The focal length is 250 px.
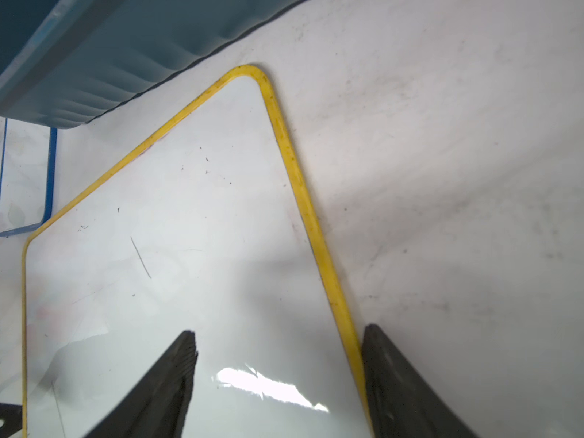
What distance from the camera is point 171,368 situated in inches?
2.90

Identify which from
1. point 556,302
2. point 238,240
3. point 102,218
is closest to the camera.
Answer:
point 556,302

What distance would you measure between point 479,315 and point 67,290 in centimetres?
30.9

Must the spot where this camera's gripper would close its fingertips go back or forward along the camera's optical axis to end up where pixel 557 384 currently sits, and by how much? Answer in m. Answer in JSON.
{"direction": "back", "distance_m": 0.018}

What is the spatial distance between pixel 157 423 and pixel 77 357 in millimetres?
212

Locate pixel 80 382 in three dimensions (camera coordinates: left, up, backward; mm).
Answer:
(179, -129, -198)

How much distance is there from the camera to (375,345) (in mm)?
87

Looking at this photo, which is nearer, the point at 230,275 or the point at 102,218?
the point at 230,275

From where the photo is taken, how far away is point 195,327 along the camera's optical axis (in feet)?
0.47

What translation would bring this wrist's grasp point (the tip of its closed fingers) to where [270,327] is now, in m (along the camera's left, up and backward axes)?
(0.005, -0.002, -0.025)

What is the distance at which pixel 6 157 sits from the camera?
1.167 ft

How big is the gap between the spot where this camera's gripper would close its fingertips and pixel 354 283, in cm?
4.0

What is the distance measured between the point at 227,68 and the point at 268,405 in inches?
6.80

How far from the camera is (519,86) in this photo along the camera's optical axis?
0.283 ft

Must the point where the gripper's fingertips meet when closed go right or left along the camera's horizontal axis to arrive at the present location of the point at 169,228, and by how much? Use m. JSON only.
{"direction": "left", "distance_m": 0.076}

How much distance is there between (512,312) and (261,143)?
0.12 m

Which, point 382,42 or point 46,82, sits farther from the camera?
point 46,82

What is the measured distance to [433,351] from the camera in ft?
0.30

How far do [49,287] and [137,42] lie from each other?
10.17 inches

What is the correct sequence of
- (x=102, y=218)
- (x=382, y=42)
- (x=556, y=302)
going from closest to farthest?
(x=556, y=302) < (x=382, y=42) < (x=102, y=218)

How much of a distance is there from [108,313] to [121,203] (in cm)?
8.2

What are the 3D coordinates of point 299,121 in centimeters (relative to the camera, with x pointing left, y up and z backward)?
(-0.3, 4.5, -12.0)

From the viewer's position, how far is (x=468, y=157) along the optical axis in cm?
9.1

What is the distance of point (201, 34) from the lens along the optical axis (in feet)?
0.42

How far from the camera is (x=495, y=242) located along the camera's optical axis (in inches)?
3.41

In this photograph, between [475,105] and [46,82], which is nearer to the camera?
[475,105]

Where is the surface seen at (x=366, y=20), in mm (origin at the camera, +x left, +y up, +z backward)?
(-33, 82, -109)
